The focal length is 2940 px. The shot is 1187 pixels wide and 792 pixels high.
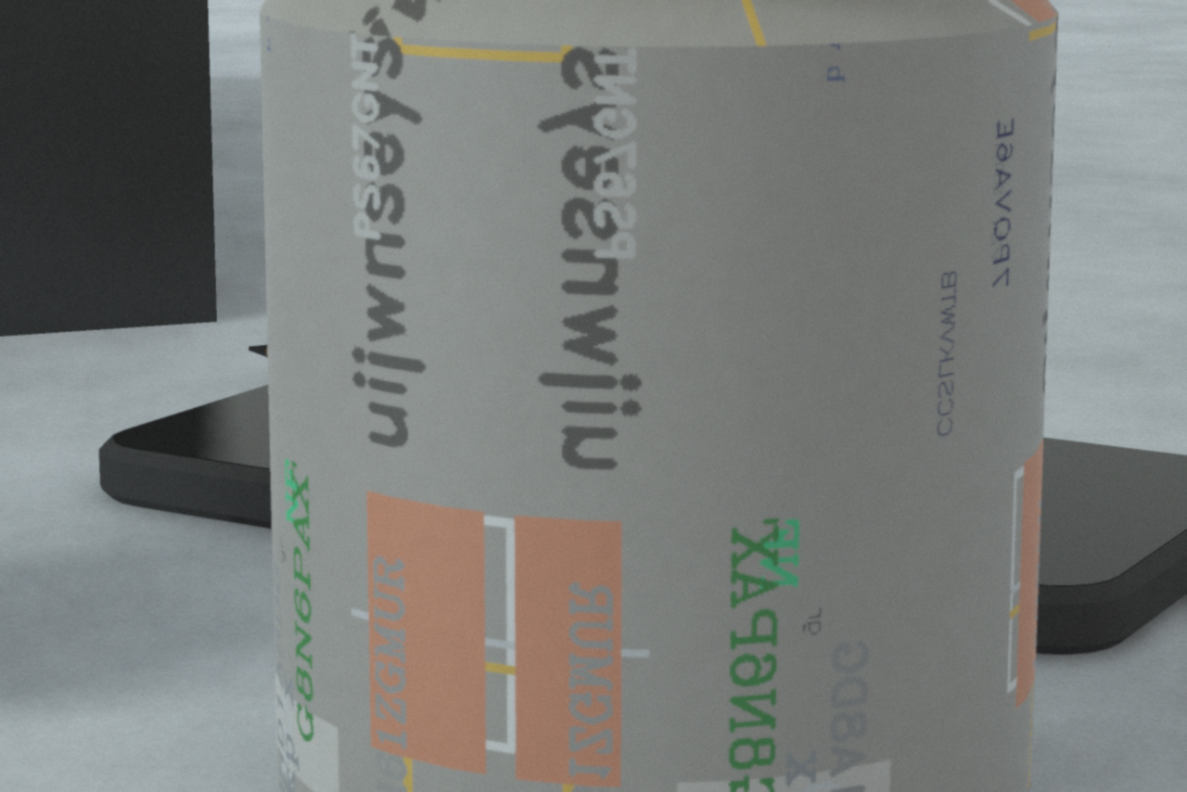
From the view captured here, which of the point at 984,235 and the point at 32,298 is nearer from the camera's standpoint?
the point at 984,235

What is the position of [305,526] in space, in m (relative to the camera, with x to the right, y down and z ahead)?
(-0.026, 0.012, 0.263)

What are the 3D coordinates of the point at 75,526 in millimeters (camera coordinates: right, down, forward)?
(-70, 18, 395)

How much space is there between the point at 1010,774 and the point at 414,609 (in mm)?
59

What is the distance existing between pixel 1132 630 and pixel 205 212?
0.770 ft

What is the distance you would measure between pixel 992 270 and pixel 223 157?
50.5 cm

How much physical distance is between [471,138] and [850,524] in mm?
45

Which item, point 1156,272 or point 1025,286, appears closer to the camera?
point 1025,286

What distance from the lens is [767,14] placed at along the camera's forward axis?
0.780 ft

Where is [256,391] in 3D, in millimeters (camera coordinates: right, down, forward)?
(-50, -1, 438)

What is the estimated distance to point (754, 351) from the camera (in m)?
0.241

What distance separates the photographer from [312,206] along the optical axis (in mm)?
254

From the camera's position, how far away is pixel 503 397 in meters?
0.244

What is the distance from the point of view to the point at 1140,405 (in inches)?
18.36

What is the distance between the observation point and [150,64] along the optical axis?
518 millimetres

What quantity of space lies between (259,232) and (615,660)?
39.2cm

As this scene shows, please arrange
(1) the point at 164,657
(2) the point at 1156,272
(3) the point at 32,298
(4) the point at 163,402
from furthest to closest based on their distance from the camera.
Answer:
(2) the point at 1156,272, (3) the point at 32,298, (4) the point at 163,402, (1) the point at 164,657

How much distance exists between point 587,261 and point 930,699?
0.166 feet

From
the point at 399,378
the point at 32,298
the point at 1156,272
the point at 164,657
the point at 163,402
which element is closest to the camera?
the point at 399,378

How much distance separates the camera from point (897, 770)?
0.255 m

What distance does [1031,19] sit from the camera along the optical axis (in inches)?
10.01

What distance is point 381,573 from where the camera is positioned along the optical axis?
0.254 metres
